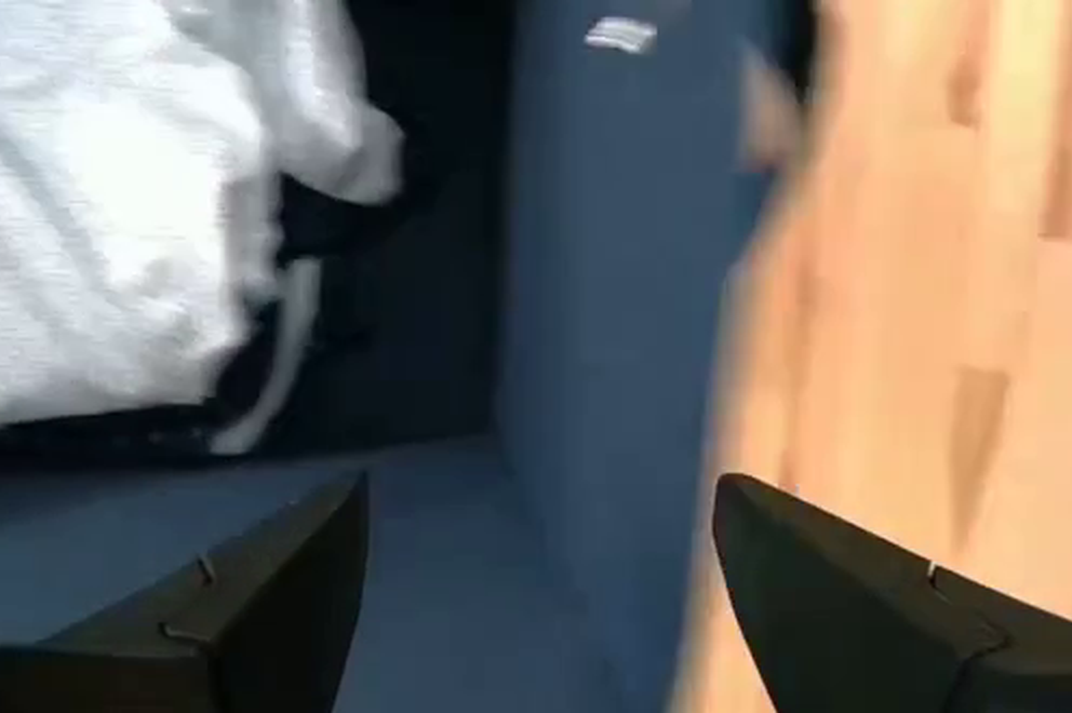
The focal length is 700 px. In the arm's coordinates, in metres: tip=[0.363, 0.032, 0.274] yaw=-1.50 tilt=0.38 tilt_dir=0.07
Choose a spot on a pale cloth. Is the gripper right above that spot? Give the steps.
Pale cloth: at (9, 217)
Where the gripper would land: (516, 458)
Offset right in the image ≈ -0.182 m
Offset up in the image ≈ 0.088 m
Image right, in the arm's axes = (cos(yaw), sin(yaw)) = (cos(-1.50), sin(-1.50)) = (0.071, -0.997)
Image up, in the arm's axes = (-sin(yaw), cos(yaw)) = (0.997, 0.071)
Move = offset right × image right + offset up × image up = -0.182 × (0.071, -0.997) + 0.088 × (0.997, 0.071) = (0.075, 0.188) m
Goal = tip + move = (0.363, 0.032) + (0.075, 0.188) = (0.438, 0.220) m
Length of the move = √(0.075² + 0.188²) = 0.202 m
Lined up (within 0.02 m)? 0.202 ≥ 0.02, so no
